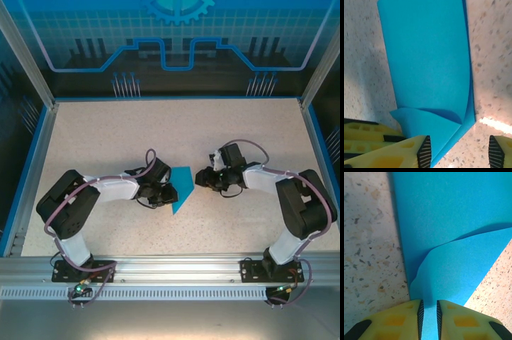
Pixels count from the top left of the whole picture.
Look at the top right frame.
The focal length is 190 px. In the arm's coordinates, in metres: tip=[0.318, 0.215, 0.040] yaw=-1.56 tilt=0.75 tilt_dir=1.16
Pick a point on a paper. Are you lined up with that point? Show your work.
Paper: pixel (427, 52)
Where the gripper would land if lowered straight down: (494, 122)
Error right in the picture ≈ -0.058 m
Error up in the picture ≈ 0.042 m
Picture right, in the arm's axes = (cos(yaw), sin(yaw)) = (cos(-1.56), sin(-1.56)) = (0.011, -1.000)
Picture up, in the arm's axes = (-sin(yaw), cos(yaw)) = (1.000, 0.011)
Move = error right × picture right + error up × picture up = -0.058 × (0.011, -1.000) + 0.042 × (1.000, 0.011) = (0.041, 0.058) m
Target = tip + move = (0.318, 0.215) + (0.041, 0.058) = (0.359, 0.273) m
Length of the move = √(0.041² + 0.058²) = 0.071 m
Lined up (within 0.02 m)? 0.071 ≥ 0.02, so no
